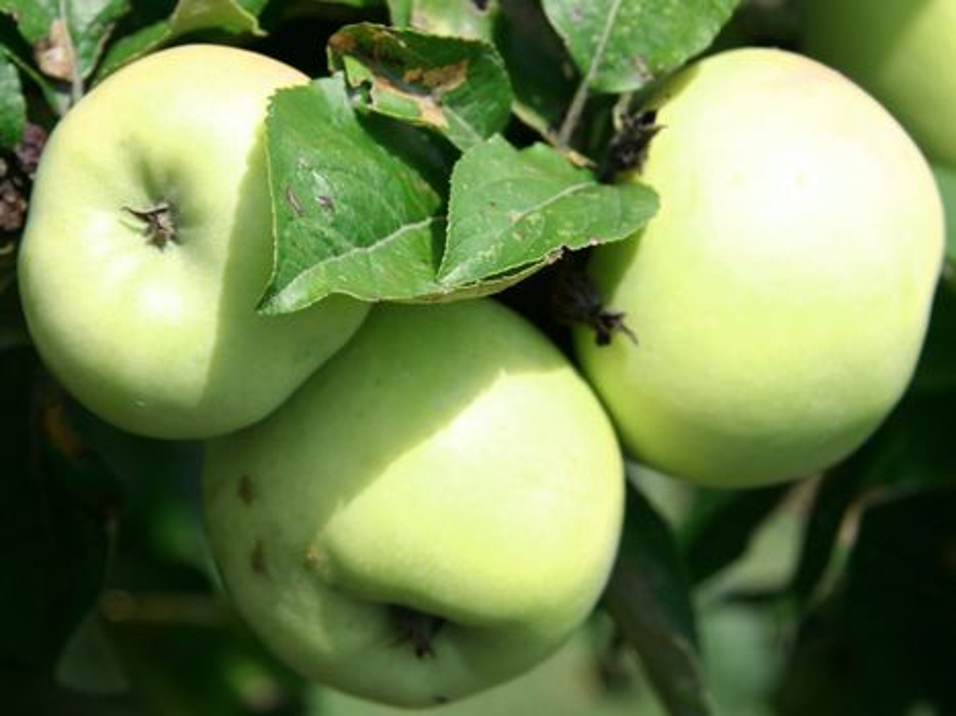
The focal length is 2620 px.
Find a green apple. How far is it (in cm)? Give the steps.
Location: (768, 275)
Opposite edges: (715, 483), (817, 66)
Size in pixels = √((817 - 715)² + (483 - 66)²) = 429 px
Actual size ≈ 7.3 cm
Depth = focal length · actual size / size in pixels = 2620 · 7.3 / 429 = 44.6 cm
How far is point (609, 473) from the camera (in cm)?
45.2
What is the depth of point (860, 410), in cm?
45.5
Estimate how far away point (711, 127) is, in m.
0.45
